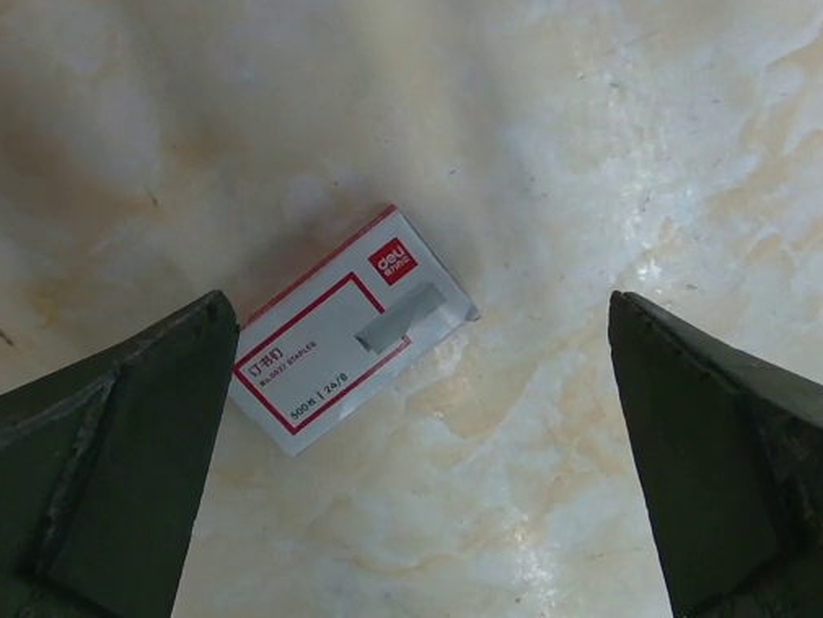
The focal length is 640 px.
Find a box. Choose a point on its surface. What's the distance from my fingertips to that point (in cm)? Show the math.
Where the fingertips would meet: pixel (423, 309), depth ≈ 14.9 cm
Box: pixel (333, 339), depth ≈ 17.4 cm
Ahead = object depth - fingertip depth = 17.4 - 14.9 = 2.5 cm
Right of the fingertips ≈ -2.4 cm
Down from the fingertips ≈ 1.2 cm
Straight-line distance = √(ahead² + right² + down²) = √(2.5² + (-2.4)² + 1.2²) = 3.7 cm
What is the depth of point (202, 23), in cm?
16.3
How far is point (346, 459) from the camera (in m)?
0.197
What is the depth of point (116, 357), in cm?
10.3
